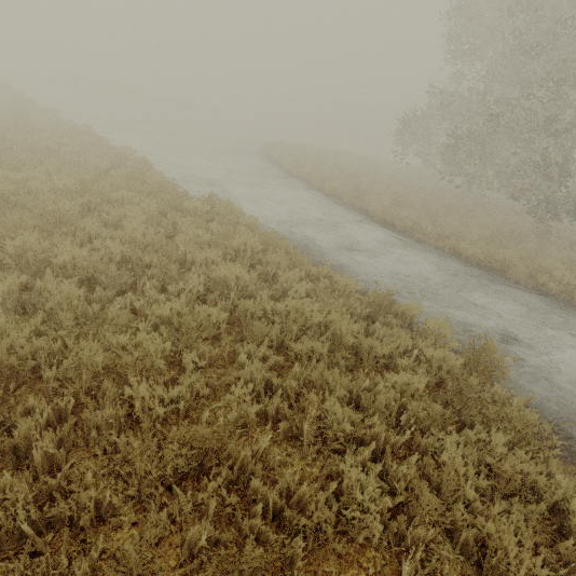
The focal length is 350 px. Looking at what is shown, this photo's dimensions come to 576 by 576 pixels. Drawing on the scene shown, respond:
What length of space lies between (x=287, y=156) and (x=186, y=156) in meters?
6.12

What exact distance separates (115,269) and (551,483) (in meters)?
6.09

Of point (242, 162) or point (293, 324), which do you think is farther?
point (242, 162)

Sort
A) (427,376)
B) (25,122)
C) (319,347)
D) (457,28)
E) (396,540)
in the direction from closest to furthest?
(396,540)
(319,347)
(427,376)
(25,122)
(457,28)

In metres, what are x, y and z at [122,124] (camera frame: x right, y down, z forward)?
(-11.82, -11.76, 23.99)

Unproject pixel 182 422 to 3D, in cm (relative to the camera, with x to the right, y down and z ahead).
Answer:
(-109, 138, 369)

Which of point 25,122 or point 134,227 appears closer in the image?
point 134,227

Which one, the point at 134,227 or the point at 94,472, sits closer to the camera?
the point at 94,472

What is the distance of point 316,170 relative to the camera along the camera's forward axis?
18.7 m

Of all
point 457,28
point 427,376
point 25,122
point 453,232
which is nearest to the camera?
point 427,376

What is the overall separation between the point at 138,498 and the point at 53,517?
59cm

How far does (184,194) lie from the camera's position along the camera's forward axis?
10243 mm

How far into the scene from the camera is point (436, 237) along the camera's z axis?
12701 millimetres

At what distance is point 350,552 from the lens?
3.05 meters

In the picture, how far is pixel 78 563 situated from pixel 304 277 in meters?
5.47

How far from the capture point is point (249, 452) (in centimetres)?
323

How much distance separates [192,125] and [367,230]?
27456 millimetres

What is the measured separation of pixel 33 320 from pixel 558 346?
9.32 m

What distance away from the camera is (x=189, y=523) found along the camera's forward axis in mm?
2979

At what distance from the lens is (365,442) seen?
3886mm

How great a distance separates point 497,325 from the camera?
25.1 ft

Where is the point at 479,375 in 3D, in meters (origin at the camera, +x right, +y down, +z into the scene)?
(2.92, 1.31, 5.35)

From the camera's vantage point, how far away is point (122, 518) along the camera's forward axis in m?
2.91
